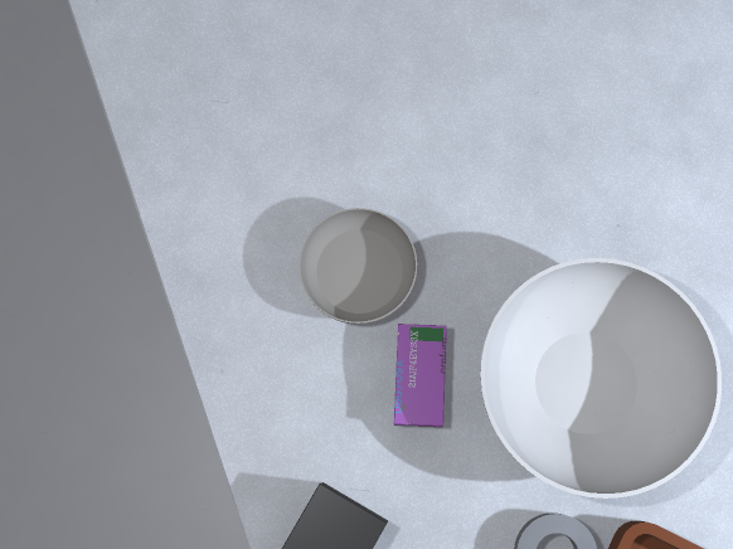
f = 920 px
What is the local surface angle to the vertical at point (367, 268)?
approximately 90°
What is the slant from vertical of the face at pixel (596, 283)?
approximately 37°
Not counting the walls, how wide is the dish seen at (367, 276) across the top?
approximately 88 millimeters
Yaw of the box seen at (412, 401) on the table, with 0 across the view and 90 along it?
approximately 87°
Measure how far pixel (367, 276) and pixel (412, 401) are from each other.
approximately 108 millimeters
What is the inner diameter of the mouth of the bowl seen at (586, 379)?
approximately 166 millimeters
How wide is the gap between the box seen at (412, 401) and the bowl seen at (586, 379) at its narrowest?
approximately 33 millimeters
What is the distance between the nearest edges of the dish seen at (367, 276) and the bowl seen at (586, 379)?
approximately 71 millimeters
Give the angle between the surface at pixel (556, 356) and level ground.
approximately 0°
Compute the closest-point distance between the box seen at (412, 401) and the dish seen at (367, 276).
approximately 9 millimeters
